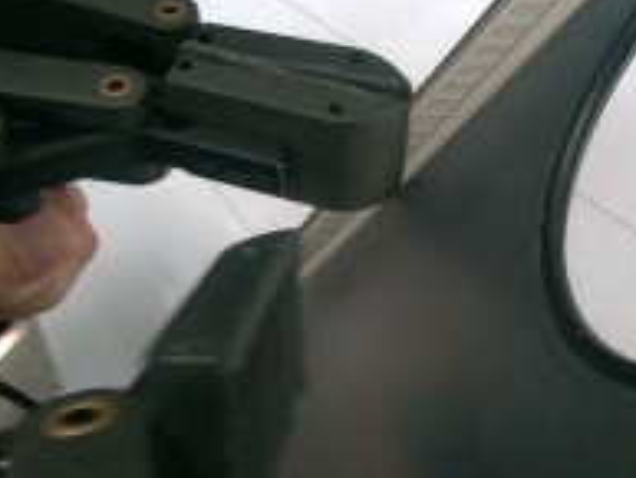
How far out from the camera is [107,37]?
137 millimetres

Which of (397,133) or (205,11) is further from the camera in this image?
(205,11)

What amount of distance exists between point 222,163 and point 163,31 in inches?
1.02

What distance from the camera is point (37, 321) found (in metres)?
0.364

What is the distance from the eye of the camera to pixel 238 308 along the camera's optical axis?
0.280ft

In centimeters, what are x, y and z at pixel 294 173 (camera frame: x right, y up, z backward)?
(-0.3, 1.1, -12.6)

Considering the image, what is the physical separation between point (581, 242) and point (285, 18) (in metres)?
0.224

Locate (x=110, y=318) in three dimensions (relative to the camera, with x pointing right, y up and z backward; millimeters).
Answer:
(-91, -36, -337)

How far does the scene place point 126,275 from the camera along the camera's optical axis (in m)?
0.346

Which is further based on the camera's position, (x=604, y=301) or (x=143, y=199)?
(x=143, y=199)

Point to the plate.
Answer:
(449, 400)

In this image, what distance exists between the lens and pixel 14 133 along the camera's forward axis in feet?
0.401

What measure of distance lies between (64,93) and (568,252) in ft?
0.534

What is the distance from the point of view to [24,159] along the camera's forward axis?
120 mm

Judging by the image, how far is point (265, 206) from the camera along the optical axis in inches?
12.57

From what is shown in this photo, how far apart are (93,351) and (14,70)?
0.749 feet

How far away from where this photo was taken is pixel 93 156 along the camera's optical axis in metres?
0.124

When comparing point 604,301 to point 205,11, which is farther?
point 205,11
